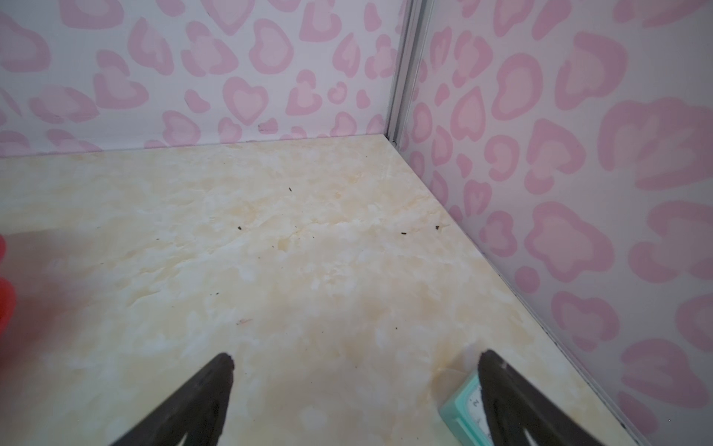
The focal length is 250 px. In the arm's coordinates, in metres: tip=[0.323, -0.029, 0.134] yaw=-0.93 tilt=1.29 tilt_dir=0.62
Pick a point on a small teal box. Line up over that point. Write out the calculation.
Small teal box: pixel (461, 412)
Where the gripper would land: (337, 435)
Offset right in the image: about 0.087 m
Offset up in the image: about 0.008 m
Image right, in the arm's axes = (cos(yaw), sin(yaw)) = (cos(-0.93), sin(-0.93)) = (0.598, -0.802)
Image up, in the arm's axes = (-sin(yaw), cos(yaw)) = (0.802, 0.598)
Move = offset right * image right + offset up * image up = 0.087 * (0.598, -0.802) + 0.008 * (0.802, 0.598) = (0.058, -0.065) m
New position = tip + move = (0.323, -0.029) + (0.058, -0.065) = (0.381, -0.094) m
Length of the move = sqrt(0.058^2 + (-0.065)^2) = 0.087 m
Lined up already (within 0.02 m)? 0.087 >= 0.02, so no
